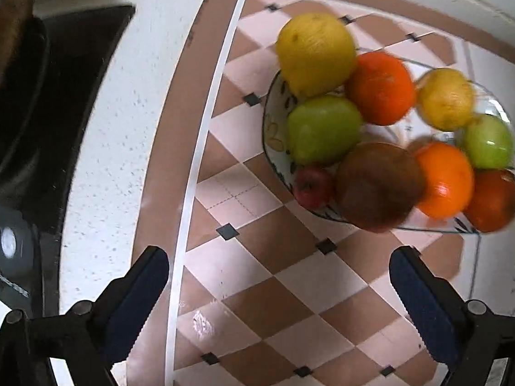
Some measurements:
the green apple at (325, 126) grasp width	51 mm
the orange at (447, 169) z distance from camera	183 mm
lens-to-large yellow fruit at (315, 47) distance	174 mm
